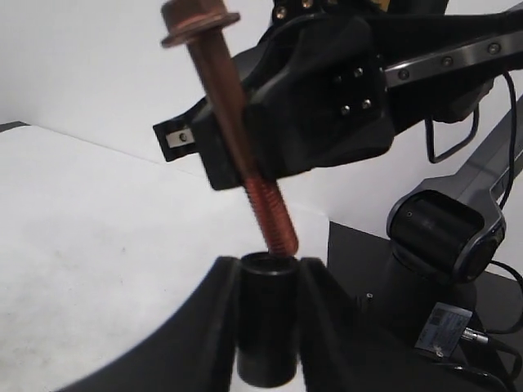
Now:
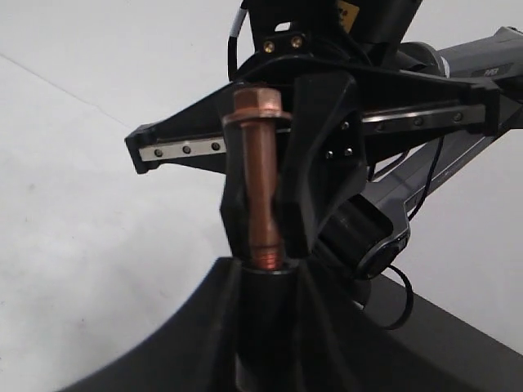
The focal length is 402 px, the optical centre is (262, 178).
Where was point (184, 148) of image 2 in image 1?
moved
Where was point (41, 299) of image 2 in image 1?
hidden
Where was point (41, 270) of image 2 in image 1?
[139, 325]
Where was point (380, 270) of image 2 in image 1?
[482, 269]
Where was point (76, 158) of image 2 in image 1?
[157, 216]
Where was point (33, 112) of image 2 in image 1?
[115, 183]
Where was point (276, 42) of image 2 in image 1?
moved
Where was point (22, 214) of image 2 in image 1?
[117, 276]
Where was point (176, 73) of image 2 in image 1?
hidden
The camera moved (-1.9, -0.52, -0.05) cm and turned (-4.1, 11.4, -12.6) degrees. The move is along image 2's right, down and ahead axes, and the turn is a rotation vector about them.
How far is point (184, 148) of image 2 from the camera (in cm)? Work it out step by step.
Match in image 1: it moved, so can't triangulate
Depth ≈ 19.6 cm
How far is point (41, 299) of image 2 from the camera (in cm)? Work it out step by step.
Match in image 1: hidden, so can't triangulate
Depth ≈ 32.3 cm
